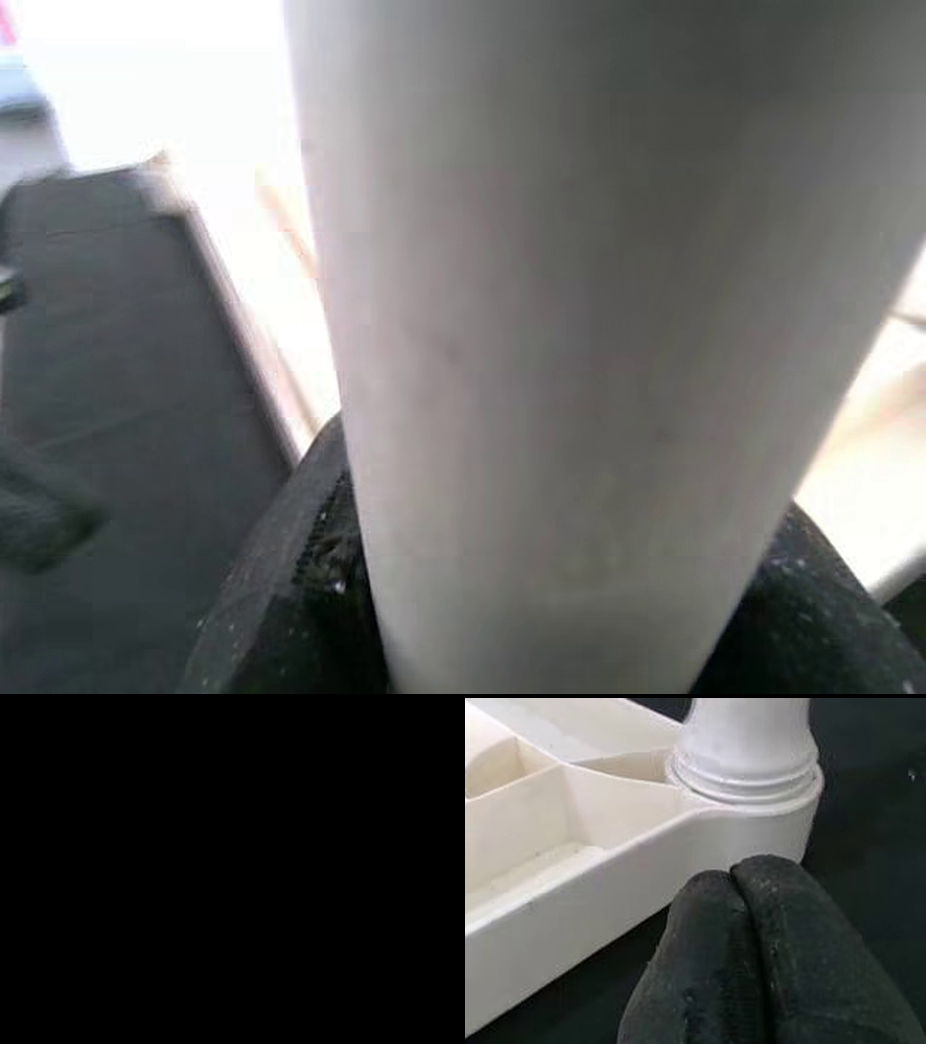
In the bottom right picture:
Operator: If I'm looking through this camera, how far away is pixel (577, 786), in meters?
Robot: Approximately 0.191 meters.
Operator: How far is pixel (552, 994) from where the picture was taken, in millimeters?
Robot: Approximately 170 millimeters.
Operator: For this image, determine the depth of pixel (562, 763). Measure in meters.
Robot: Approximately 0.190 meters.
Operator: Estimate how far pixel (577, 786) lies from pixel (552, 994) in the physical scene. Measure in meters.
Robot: Approximately 0.065 meters.
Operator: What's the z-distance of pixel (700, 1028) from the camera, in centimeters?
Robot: Approximately 6.2 centimeters.
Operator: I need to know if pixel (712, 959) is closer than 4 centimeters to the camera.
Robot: No.
